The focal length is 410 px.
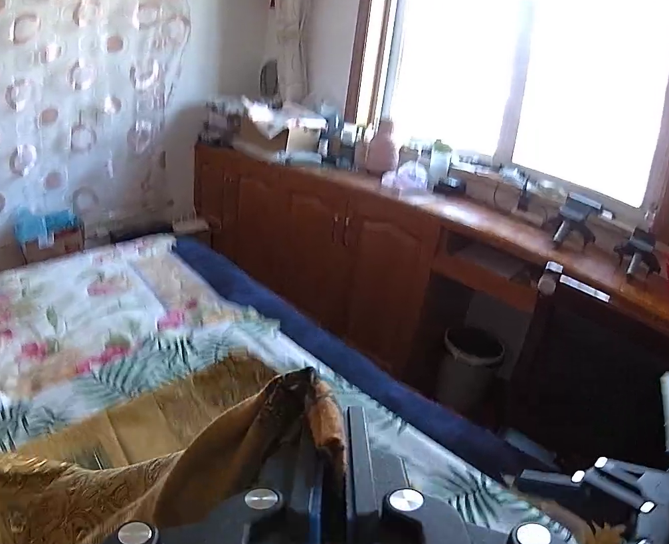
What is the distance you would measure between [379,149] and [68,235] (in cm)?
133.9

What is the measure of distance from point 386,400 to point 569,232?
0.820 metres

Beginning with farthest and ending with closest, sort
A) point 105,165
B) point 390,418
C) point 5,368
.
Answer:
1. point 105,165
2. point 5,368
3. point 390,418

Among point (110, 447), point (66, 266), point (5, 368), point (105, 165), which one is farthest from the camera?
point (105, 165)

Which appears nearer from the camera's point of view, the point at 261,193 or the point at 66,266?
the point at 66,266

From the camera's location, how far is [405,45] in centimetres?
166.5

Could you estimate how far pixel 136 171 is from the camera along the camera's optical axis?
1.826 meters

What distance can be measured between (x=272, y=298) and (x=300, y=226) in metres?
0.588

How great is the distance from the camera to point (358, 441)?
9.2 cm

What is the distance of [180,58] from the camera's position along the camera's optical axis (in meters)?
1.765

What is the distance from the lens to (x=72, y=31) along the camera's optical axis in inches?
51.71

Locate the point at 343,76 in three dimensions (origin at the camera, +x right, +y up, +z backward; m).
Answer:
(0.039, 0.944, -1.816)

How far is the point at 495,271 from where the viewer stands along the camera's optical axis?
3.803ft

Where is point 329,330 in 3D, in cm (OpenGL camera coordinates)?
(-2.2, -23.6, -164.2)

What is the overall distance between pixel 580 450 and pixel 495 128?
49.90 inches

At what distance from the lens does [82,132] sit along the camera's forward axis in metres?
1.555

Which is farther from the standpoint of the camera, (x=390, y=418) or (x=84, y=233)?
(x=84, y=233)

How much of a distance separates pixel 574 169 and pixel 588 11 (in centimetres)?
66.5

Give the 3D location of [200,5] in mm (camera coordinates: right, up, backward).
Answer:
(-674, 1390, -1710)

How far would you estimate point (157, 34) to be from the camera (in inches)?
63.84

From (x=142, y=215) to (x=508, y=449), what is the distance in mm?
1919

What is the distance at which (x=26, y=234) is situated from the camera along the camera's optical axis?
4.583 feet

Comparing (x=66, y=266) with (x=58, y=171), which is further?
(x=58, y=171)
